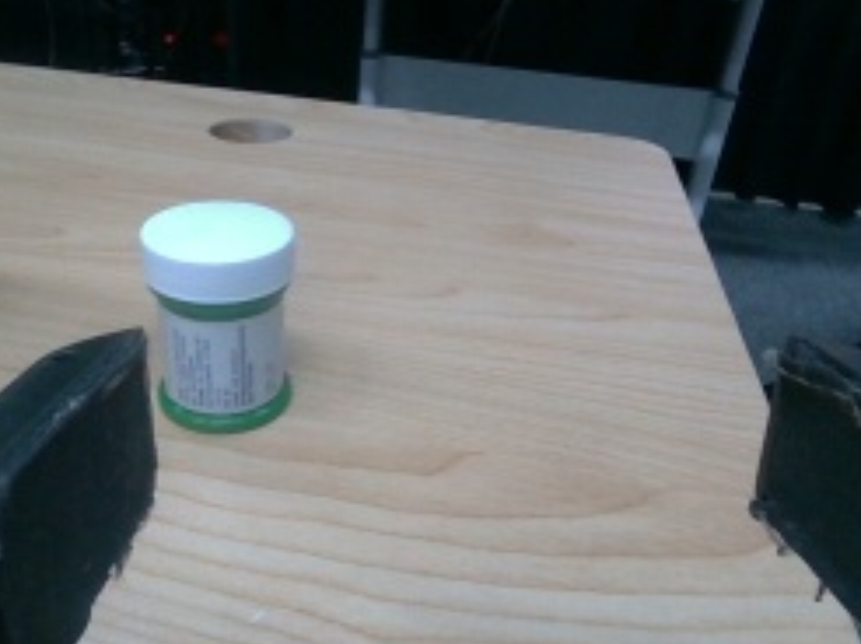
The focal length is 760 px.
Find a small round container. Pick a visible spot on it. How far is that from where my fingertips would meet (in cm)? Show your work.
Where the fingertips would meet: pixel (440, 383), depth ~ 11.2 cm
Small round container: pixel (218, 243), depth ~ 20.0 cm
Forward = object depth - fingertip depth = 20.0 - 11.2 = 8.8 cm
Right of the fingertips ~ -5.1 cm
Down from the fingertips ~ -3.2 cm
Distance = sqrt(forward**2 + right**2 + down**2) = sqrt(8.8**2 + (-5.1)**2 + (-3.2)**2) = 10.7 cm
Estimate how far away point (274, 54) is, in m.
1.356
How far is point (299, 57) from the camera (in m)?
1.355
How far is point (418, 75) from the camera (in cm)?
116.0
